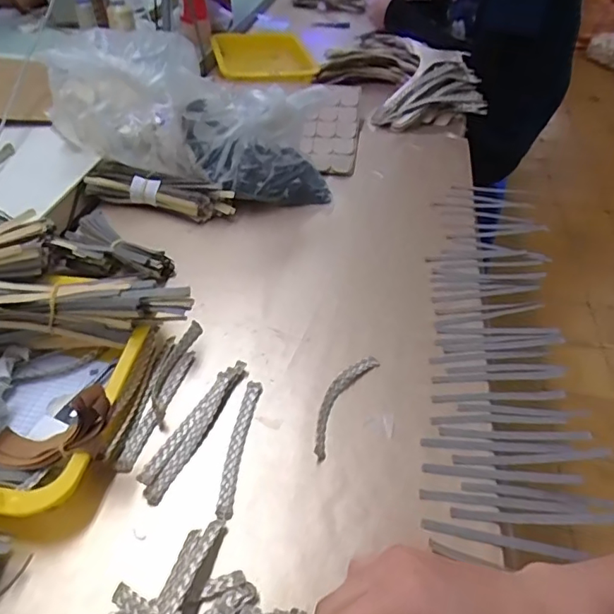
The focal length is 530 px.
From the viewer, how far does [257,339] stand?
1.859 ft

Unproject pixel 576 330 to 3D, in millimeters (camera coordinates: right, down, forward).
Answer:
(843, 74, 1659)

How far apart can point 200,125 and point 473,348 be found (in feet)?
1.48

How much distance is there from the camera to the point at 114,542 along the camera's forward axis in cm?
41.3

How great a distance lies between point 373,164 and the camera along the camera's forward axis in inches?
32.62

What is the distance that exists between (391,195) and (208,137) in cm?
26.8

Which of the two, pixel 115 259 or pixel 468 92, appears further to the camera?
pixel 468 92

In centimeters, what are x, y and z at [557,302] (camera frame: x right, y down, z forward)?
(79.5, -1.5, 168.9)

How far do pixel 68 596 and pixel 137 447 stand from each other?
123 mm

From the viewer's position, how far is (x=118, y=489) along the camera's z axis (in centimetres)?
44.8

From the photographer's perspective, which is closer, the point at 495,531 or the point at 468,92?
the point at 495,531

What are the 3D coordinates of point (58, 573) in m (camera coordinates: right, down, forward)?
(-0.182, 0.196, 0.395)

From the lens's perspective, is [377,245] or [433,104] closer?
[377,245]

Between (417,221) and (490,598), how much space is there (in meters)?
0.54

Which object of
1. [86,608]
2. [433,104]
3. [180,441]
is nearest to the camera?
[86,608]

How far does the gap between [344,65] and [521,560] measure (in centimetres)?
95.5

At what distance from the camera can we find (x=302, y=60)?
1149 mm

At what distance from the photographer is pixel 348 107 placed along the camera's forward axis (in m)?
0.96

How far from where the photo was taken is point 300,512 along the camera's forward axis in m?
0.43

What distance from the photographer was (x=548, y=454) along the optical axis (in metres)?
0.46

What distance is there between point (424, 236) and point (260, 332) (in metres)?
0.27

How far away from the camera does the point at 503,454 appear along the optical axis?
0.47m

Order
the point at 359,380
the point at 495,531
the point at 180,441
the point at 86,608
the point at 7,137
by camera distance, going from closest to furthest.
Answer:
the point at 86,608
the point at 495,531
the point at 180,441
the point at 359,380
the point at 7,137
